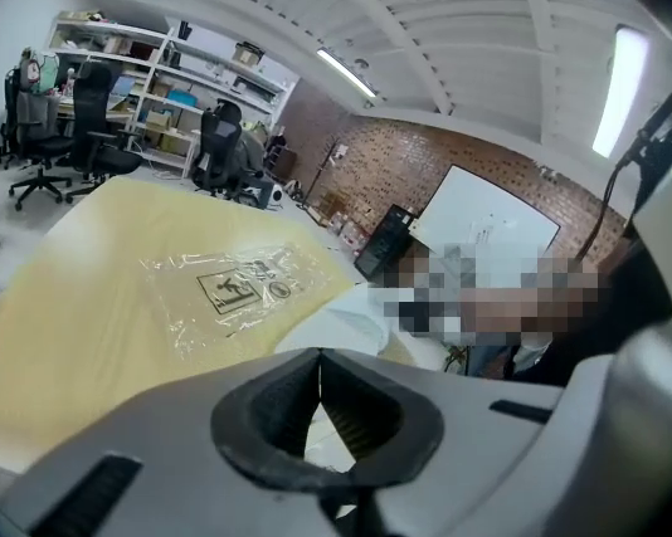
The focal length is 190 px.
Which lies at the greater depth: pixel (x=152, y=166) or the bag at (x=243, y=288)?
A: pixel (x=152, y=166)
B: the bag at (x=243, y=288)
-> A
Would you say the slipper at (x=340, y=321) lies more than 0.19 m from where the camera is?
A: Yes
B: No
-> A
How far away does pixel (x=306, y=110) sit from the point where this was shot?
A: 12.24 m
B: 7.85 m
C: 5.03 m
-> C
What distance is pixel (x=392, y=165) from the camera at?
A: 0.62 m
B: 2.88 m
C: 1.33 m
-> B
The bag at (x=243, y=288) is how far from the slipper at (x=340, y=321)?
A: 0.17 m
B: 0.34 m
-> A
